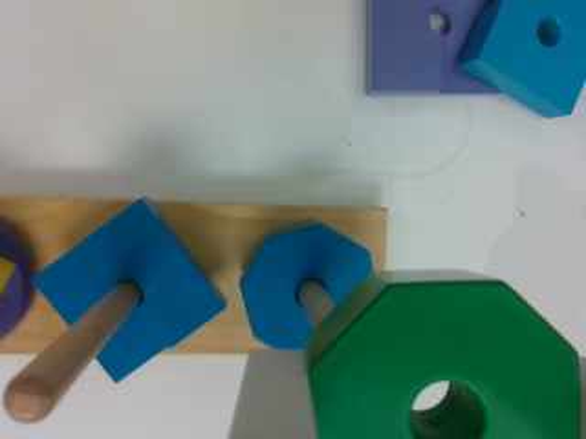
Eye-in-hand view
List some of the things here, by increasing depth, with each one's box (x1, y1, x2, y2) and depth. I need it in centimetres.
1. blue square block: [33, 198, 225, 382]; 27.4 cm
2. blue octagonal block: [240, 221, 374, 349]; 28.9 cm
3. light blue block: [461, 0, 586, 117]; 30.9 cm
4. purple square block: [366, 0, 498, 95]; 31.3 cm
5. wooden peg board: [0, 199, 388, 353]; 31.5 cm

